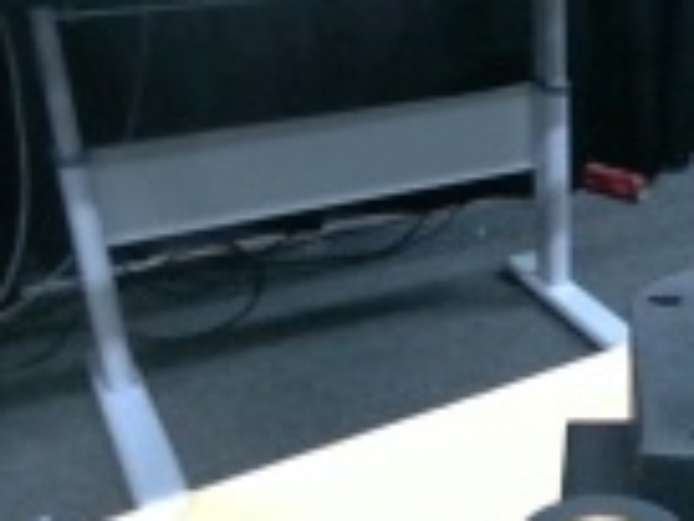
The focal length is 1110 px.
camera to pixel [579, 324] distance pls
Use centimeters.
roughly 180 cm
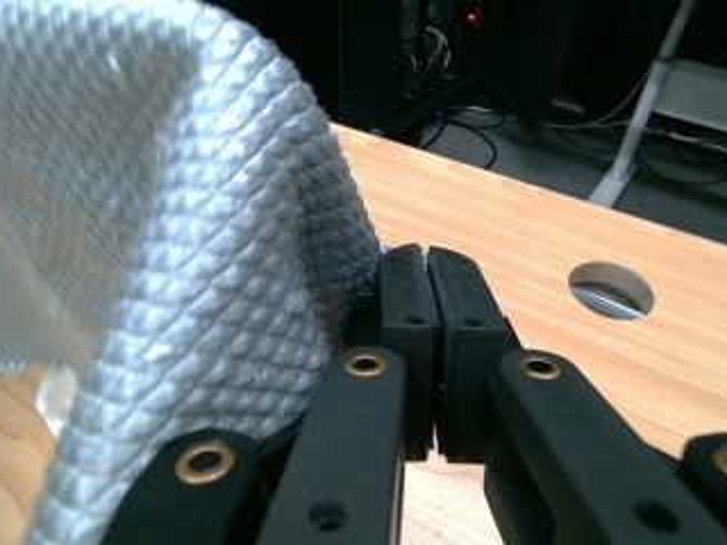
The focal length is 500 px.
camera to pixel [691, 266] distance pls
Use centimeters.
roughly 31 cm
